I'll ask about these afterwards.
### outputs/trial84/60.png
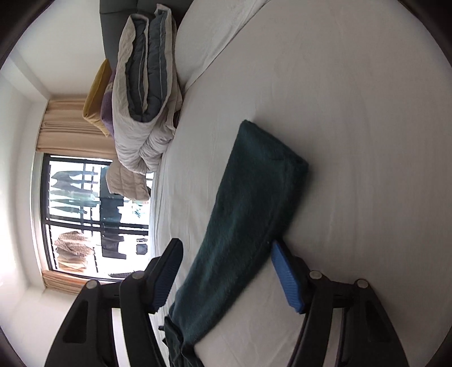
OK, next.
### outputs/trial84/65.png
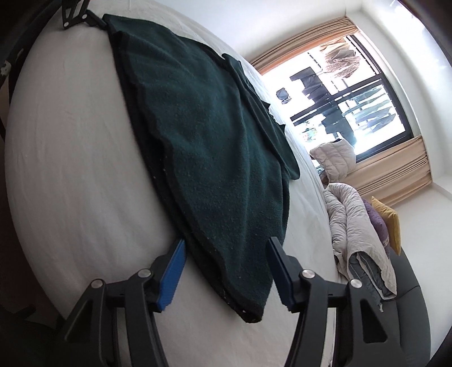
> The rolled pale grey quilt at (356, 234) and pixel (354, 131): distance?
2.73 meters
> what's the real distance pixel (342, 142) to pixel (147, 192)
2.56 meters
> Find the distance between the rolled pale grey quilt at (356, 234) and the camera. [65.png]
0.82 meters
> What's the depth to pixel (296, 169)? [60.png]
0.11 meters
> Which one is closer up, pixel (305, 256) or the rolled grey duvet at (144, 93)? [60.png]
Pixel (305, 256)
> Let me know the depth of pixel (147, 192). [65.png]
0.12 meters
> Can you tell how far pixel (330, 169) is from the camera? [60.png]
0.09 meters
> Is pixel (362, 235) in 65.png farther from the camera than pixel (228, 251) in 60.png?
Yes
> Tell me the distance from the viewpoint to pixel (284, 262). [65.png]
0.09 meters
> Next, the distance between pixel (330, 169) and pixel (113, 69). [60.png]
1.39 meters
